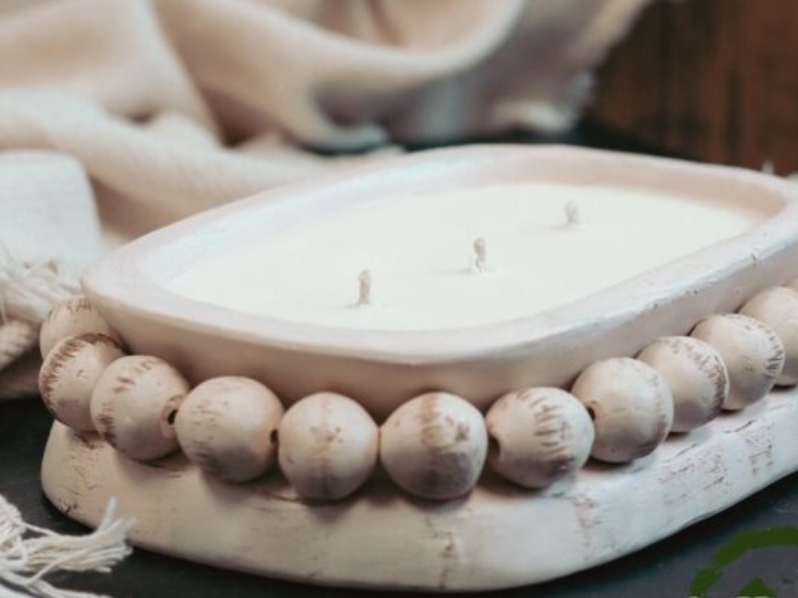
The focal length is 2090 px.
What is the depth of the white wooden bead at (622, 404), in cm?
48.9
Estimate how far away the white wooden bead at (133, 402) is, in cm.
49.2
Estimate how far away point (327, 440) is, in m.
0.470
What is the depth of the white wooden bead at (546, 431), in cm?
47.5
